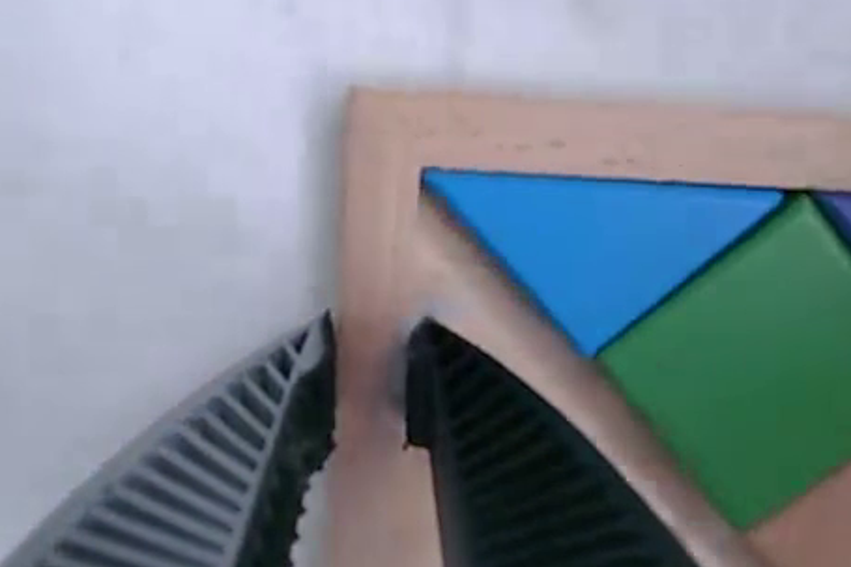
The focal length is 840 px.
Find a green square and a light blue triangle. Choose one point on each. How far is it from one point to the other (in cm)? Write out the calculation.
Green square: at (775, 365), depth ≈ 11.4 cm
Light blue triangle: at (597, 251), depth ≈ 11.1 cm
Difference in the image plane ≈ 2.9 cm
Depth difference = 11.4 - 11.1 = 0.3 cm
Distance = √(difference in the image plane² + depth difference²) = √(2.9² + 0.3²) = 2.9 cm
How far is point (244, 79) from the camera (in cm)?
11.4
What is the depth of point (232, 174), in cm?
11.7
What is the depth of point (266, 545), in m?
0.089
